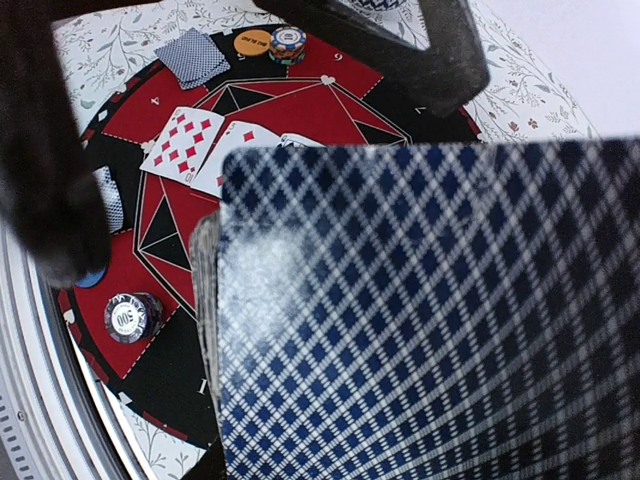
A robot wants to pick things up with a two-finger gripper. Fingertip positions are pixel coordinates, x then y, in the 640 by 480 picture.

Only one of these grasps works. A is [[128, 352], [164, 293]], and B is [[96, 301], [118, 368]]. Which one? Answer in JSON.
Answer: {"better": "A", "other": "slips"}

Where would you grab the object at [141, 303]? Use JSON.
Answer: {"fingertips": [[135, 357], [145, 281]]}

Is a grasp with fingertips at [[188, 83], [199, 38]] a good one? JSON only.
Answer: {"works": false, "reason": "too_narrow"}

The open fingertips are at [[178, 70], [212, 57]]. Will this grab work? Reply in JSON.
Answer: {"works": false, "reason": "too_narrow"}

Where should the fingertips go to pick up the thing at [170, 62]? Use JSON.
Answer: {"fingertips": [[161, 76], [224, 43]]}

